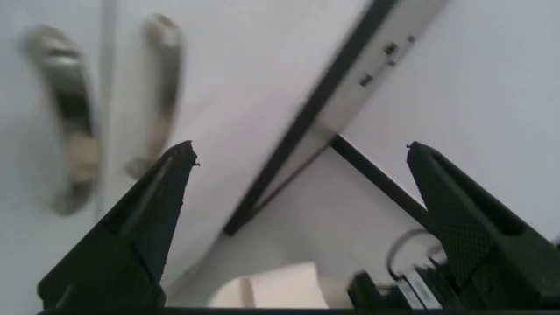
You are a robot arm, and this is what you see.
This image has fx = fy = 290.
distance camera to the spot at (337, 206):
51.6 inches
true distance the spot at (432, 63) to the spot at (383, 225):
28.9 inches
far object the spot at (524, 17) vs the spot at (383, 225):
the spot at (383, 225)
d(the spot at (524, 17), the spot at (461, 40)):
7.1 inches
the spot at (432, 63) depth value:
45.0 inches
